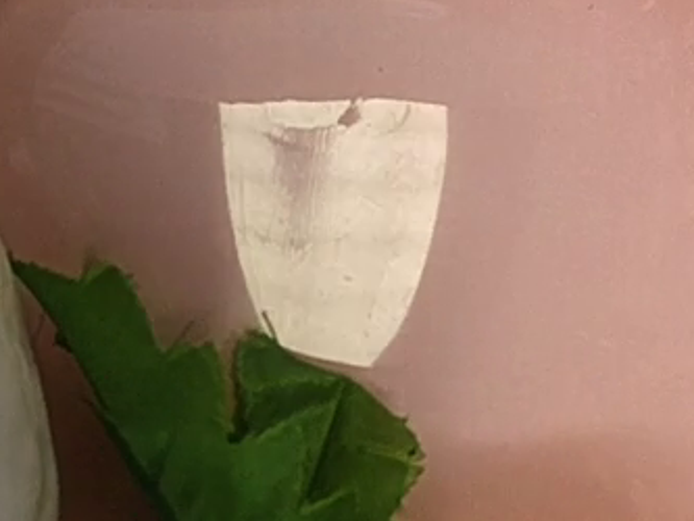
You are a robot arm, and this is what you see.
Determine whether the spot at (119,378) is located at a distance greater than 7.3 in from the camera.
No
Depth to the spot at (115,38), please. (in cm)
10.9 cm
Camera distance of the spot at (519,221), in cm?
11.9 cm
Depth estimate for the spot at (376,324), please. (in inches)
4.5 in
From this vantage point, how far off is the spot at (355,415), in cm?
10.0 cm
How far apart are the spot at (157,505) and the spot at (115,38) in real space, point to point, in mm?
74 mm
